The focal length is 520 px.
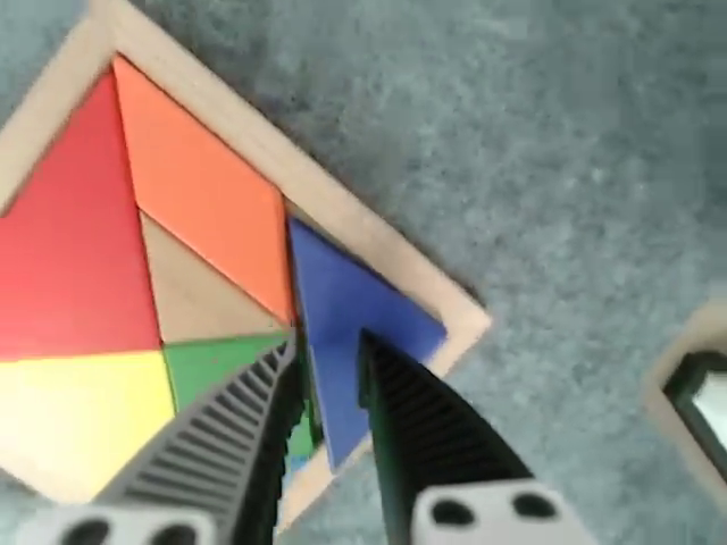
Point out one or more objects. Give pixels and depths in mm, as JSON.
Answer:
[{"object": "blue triangle", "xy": [353, 300], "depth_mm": 119}, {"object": "bare wooden triangle", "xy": [194, 295], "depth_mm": 120}, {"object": "square wooden tray", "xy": [375, 243], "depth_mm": 117}]

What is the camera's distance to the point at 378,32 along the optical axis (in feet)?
0.336

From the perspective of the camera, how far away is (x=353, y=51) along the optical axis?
10.4cm

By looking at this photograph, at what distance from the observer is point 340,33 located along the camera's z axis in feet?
0.338

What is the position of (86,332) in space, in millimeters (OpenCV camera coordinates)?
(-63, 15, 123)

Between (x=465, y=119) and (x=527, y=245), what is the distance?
1.28 inches

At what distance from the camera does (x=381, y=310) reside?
12.0 cm

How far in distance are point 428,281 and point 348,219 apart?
0.024 m

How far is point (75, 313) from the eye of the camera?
12.2 centimetres

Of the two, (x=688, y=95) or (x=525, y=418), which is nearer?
(x=688, y=95)

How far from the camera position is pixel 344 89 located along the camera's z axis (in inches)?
4.23

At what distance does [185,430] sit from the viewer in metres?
0.090

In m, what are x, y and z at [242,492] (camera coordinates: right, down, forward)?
(-0.017, 0.033, 0.077)

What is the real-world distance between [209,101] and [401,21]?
0.042 m

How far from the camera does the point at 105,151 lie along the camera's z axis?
108 millimetres

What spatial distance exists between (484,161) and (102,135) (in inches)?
3.16
